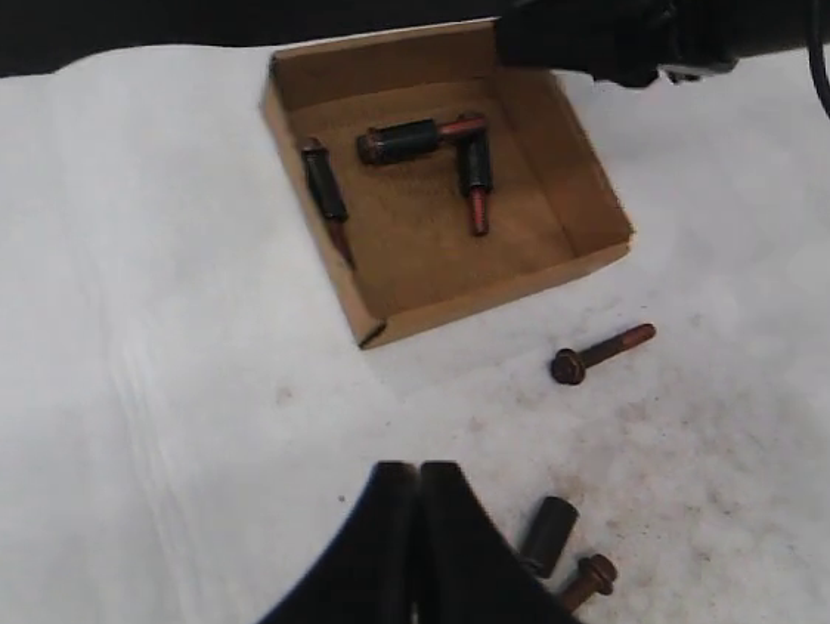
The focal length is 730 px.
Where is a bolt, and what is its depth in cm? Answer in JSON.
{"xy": [587, 580], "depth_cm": 34.4}
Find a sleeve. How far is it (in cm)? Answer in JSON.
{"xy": [550, 534], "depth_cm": 34.2}
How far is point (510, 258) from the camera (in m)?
0.412
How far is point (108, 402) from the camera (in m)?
0.313
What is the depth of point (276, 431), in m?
0.333
